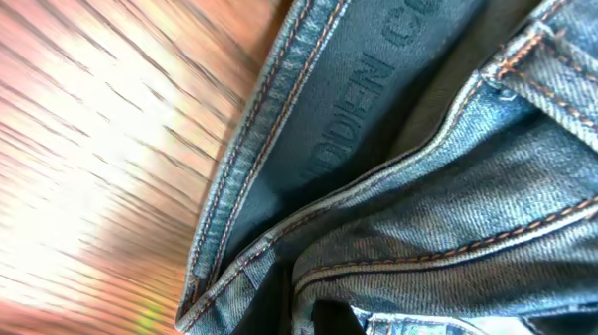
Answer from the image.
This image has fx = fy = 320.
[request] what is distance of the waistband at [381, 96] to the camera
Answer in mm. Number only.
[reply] 91
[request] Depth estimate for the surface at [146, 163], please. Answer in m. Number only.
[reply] 0.095
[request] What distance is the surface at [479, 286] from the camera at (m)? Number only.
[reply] 0.087
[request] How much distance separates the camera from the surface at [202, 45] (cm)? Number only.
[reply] 7.7
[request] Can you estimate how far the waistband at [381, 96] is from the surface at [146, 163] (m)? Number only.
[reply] 0.071
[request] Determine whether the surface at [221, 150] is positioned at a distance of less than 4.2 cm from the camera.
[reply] no
